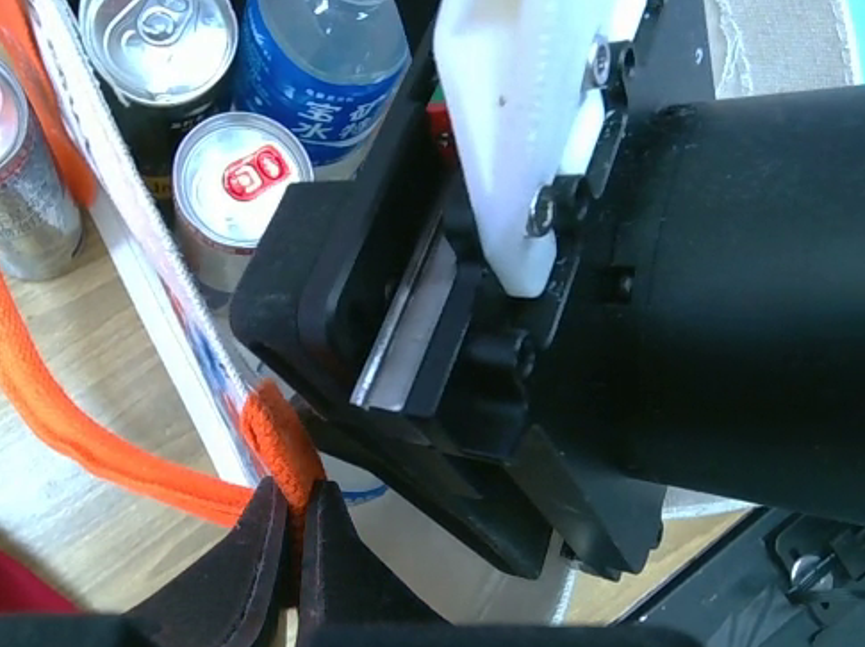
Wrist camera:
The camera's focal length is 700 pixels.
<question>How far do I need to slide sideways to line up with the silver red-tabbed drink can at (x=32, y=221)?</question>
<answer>left: 11.7 cm</answer>
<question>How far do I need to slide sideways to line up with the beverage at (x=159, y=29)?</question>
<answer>left: 5.3 cm</answer>
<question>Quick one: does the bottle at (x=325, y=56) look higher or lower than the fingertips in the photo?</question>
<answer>higher</answer>
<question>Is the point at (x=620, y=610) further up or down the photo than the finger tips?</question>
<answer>down</answer>
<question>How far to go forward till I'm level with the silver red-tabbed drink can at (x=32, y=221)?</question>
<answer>16.2 cm</answer>
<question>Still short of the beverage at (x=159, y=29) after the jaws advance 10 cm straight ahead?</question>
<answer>yes</answer>
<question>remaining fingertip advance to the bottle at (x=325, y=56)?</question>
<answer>15.6 cm</answer>
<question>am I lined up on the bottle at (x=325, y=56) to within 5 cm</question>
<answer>yes</answer>
